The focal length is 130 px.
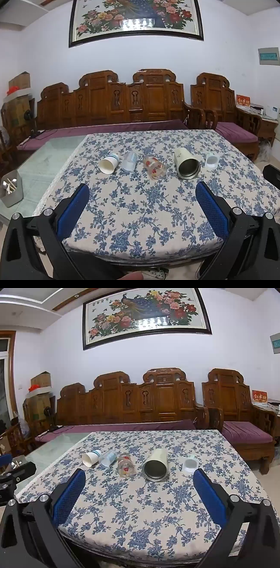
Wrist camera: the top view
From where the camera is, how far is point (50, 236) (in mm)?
43

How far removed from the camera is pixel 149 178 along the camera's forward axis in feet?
1.62

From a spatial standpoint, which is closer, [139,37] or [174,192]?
[174,192]

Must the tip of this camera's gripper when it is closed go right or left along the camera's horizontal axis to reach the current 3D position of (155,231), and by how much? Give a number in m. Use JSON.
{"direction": "right", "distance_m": 0.038}

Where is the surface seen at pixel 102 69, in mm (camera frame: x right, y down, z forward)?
(-472, -896, 1457)

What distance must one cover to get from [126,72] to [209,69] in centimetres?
108.2

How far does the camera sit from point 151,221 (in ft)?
1.04

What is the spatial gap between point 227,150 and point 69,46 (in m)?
2.11

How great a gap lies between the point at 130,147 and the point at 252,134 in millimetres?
1322

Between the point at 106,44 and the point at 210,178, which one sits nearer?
the point at 210,178

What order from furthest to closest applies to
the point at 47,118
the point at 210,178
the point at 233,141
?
the point at 47,118
the point at 233,141
the point at 210,178

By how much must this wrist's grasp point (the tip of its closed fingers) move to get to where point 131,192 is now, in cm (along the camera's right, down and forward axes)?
(-3.2, 13.7, 30.1)

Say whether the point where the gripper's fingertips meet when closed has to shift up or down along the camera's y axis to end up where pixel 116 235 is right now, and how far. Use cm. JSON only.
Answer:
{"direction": "down", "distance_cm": 20.6}

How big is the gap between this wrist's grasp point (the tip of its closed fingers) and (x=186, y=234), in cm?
27.1

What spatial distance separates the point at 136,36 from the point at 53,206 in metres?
1.82

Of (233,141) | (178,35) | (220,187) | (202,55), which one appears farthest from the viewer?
(202,55)

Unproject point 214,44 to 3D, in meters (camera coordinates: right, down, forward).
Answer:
(1.016, -1.355, 1.253)

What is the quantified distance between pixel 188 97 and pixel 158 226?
1.59 metres

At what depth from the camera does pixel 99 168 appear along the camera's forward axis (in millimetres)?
562

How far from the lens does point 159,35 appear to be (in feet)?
4.19

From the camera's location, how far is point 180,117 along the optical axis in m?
1.55

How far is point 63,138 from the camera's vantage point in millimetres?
927

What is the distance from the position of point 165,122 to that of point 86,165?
1065mm

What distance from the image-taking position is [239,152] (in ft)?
2.02

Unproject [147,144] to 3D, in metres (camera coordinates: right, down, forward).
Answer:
(0.040, 0.028, 0.754)

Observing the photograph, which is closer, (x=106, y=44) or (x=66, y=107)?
(x=106, y=44)

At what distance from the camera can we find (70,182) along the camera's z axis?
1.538 ft
